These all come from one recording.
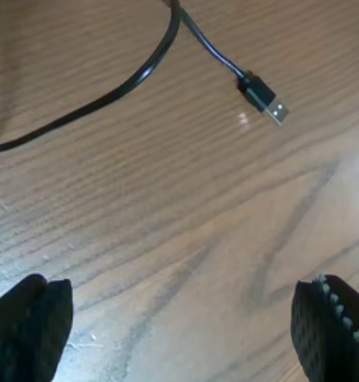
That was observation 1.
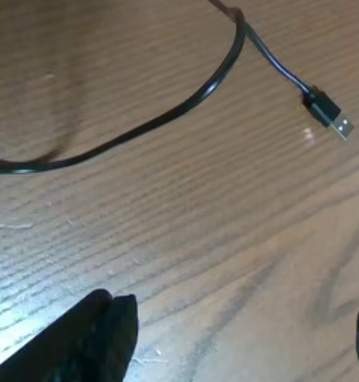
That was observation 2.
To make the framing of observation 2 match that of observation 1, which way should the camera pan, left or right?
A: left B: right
B
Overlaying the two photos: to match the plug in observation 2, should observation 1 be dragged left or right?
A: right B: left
A
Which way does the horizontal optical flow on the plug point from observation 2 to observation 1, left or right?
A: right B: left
B
